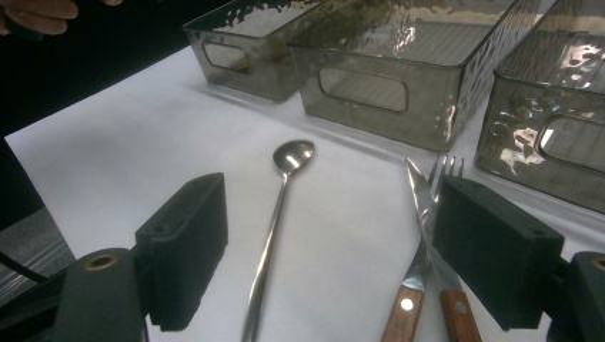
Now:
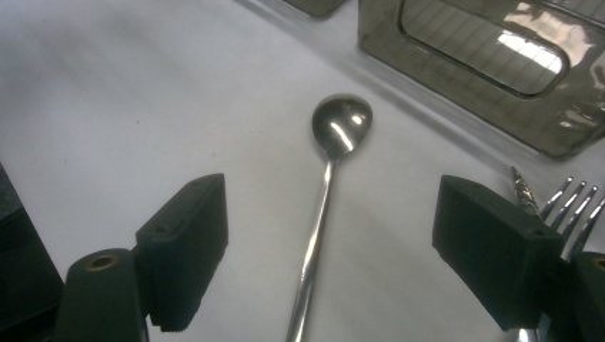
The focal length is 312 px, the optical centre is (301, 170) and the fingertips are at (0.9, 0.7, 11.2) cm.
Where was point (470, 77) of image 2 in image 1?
[370, 112]
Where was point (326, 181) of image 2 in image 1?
[282, 187]
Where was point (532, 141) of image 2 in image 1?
[422, 145]
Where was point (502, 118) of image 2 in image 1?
[398, 133]
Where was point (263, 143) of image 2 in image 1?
[239, 174]
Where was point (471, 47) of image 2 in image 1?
[367, 94]
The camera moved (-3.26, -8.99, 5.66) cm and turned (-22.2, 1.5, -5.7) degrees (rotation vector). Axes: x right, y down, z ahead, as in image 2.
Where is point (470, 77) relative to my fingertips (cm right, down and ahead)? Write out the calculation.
In image 1: (370, 112)
Lens distortion: small
Without the rotation = (370, 112) rotated by (22.2, -1.5, 5.7) degrees = (385, -21)
Parallax in y = -21 - 77 = -98 px
Pixels from centre = -21 - 170 = -191 px
Depth = (focal length × move down - pixels from centre × move ahead) / parallax = (312 × (-8.99) - (-191) × 5.66) / (-98) = (-2804.88 - (-1081.06)) / (-98) = -1723.82 / (-98) = 17.6 cm
Right of the camera = (x - centre x) × depth / focal length = (470 - 301) × 17.6 / 312 = 9.5 cm
Down from the camera = (y - centre y) × depth / focal length = (77 - 170) × 17.6 / 312 = -5.2 cm
From the fingertips = (right, down, depth) - fingertips = (9.5, -5.2, 17.6) - (0.9, 0.7, 11.2) = (8.6, -5.9, 6.4) cm
If I closed now, would that point be between the fingertips? no
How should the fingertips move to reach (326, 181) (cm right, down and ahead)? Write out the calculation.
In image 1: (282, 187)
Lens distortion: small
Without the rotation = (282, 187) rotated by (22.2, -1.5, 5.7) degrees = (277, 60)
Parallax in y = 60 - 181 = -121 px
Pixels from centre = 60 - 170 = -110 px
Depth = (focal length × move down - pixels from centre × move ahead) / parallax = (312 × (-8.99) - (-110) × 5.66) / (-121) = (-2804.88 - (-622.6)) / (-121) = -2182.28 / (-121) = 18.0 cm
Right of the camera = (x - centre x) × depth / focal length = (326 - 301) × 18.0 / 312 = 1.4 cm
Down from the camera = (y - centre y) × depth / focal length = (181 - 170) × 18.0 / 312 = 0.6 cm
From the fingertips = (right, down, depth) - fingertips = (1.4, 0.6, 18.0) - (0.9, 0.7, 11.2) = (0.5, -0.1, 6.8) cm
If I closed now, would that point be between the fingertips? no
